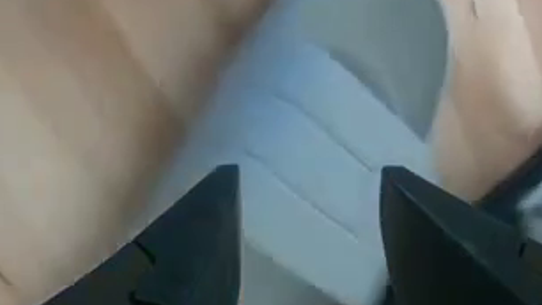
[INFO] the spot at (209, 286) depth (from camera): 72 mm.
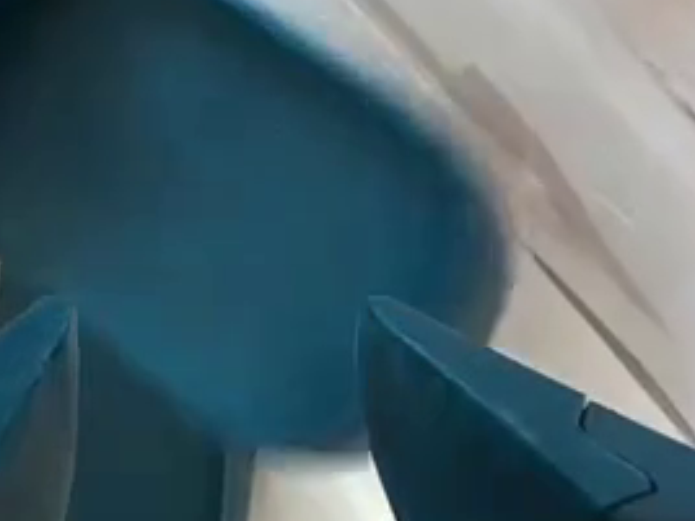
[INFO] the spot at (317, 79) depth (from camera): 246 mm.
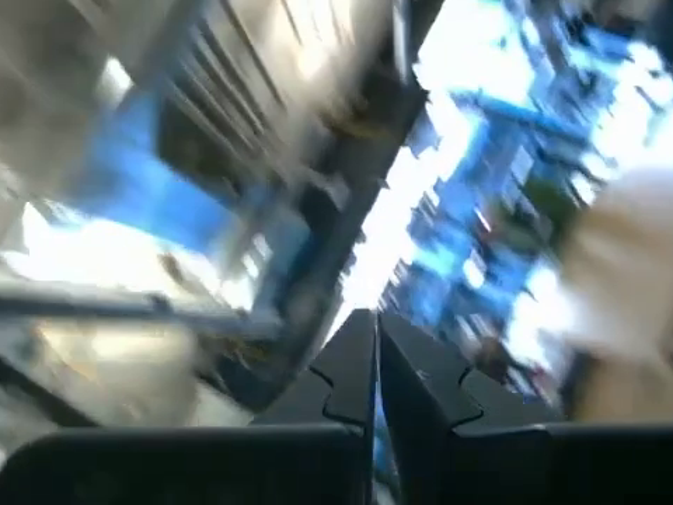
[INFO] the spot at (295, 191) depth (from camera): 3477 mm.
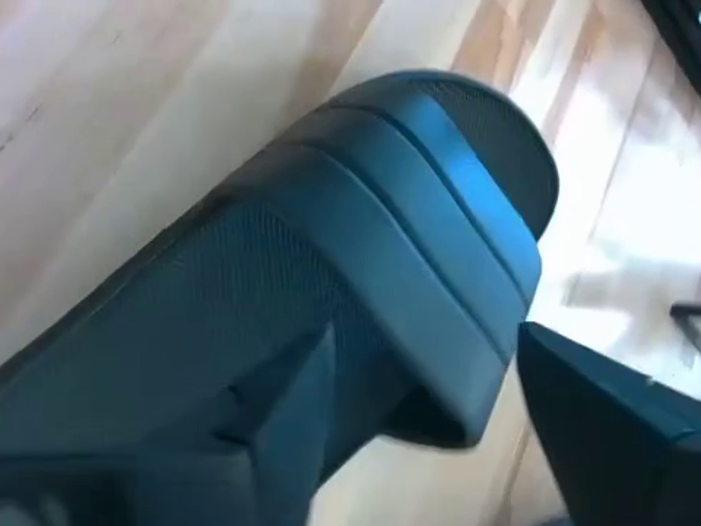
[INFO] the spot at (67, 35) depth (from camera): 160 mm.
